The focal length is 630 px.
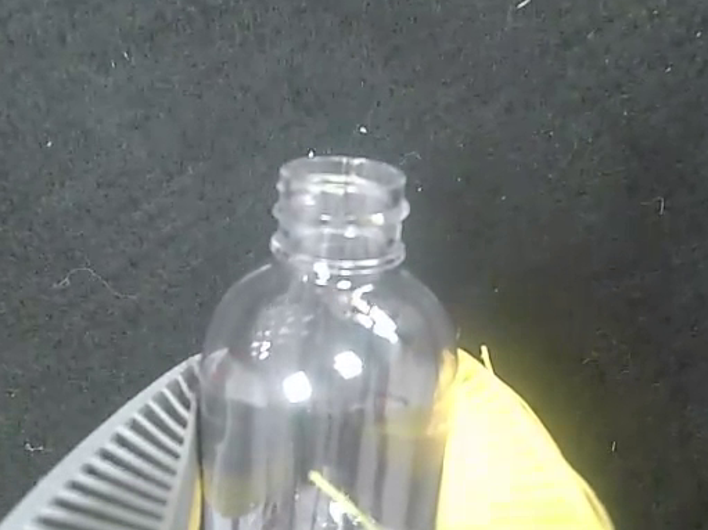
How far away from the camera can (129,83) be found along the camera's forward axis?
0.563 feet

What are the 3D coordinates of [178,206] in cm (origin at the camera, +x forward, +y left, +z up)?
(17.9, 5.1, 1.7)

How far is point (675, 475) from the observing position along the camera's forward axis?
194 millimetres

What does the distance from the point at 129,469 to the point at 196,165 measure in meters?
0.103

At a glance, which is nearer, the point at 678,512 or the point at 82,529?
the point at 82,529

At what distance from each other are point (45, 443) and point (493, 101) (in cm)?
17.1

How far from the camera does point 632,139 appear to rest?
0.566 feet

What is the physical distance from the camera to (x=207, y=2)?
0.167 meters

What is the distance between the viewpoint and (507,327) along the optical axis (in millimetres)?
185

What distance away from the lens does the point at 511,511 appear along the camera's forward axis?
3.49 inches

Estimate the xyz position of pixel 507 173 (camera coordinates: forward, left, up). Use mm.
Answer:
(175, -42, 25)

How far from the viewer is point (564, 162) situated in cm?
17.4

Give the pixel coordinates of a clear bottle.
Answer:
[326, 296]

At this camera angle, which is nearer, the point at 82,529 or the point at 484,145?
the point at 82,529

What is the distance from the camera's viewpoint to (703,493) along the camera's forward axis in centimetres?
19.6

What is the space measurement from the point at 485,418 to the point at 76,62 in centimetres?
14.3

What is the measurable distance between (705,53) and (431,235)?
0.083m
